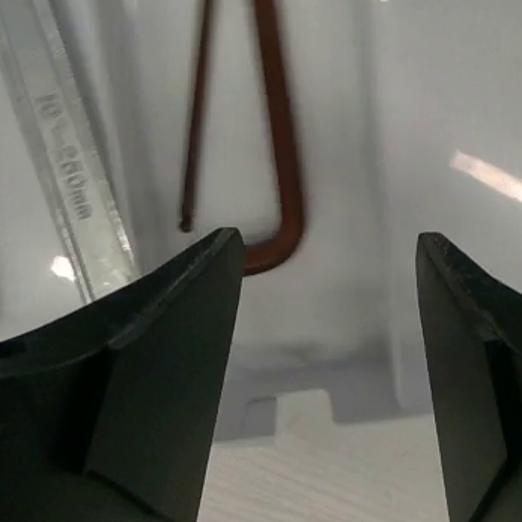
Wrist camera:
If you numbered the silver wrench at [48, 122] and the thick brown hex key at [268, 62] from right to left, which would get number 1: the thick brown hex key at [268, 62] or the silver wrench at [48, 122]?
the thick brown hex key
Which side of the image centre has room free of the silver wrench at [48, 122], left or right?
right
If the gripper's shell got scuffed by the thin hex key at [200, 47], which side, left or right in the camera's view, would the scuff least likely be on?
right
